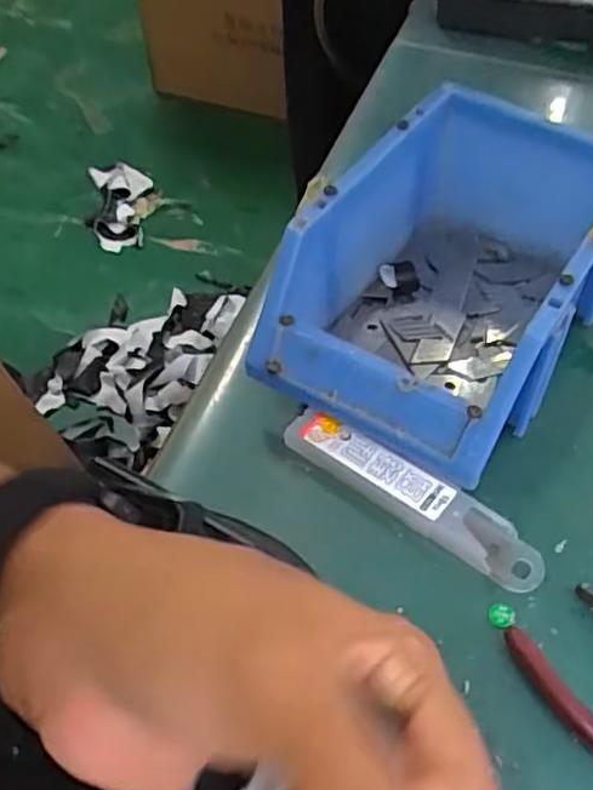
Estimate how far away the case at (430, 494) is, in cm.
32.1
